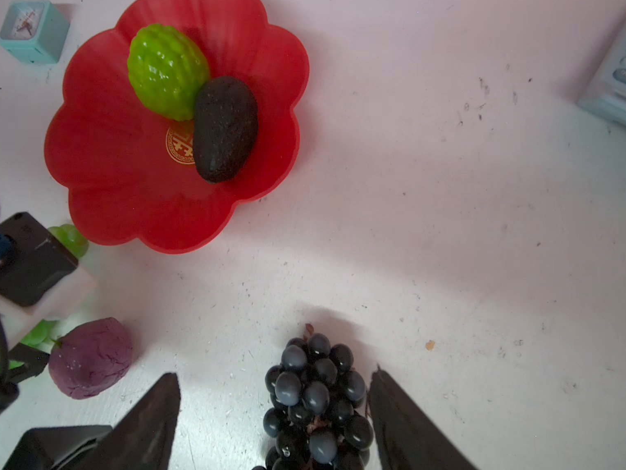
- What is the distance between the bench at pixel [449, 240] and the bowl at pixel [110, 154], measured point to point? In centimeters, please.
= 34.9
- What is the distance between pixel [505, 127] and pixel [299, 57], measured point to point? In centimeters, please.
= 19.8
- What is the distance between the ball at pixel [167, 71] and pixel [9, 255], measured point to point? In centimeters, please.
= 18.5
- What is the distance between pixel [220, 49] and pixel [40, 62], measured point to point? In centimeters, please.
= 25.7
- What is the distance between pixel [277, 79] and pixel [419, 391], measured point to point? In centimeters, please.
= 28.0
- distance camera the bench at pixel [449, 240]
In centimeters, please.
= 25.7
